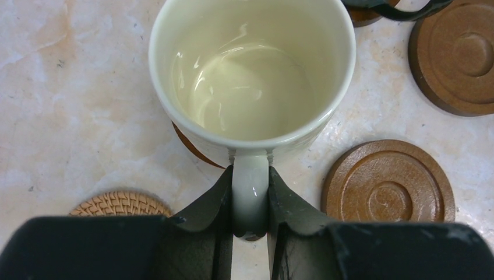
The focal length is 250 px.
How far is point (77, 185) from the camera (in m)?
0.19
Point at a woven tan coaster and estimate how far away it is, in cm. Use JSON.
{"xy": [115, 203], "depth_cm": 19.2}
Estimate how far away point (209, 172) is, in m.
0.20
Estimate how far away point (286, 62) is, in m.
0.16
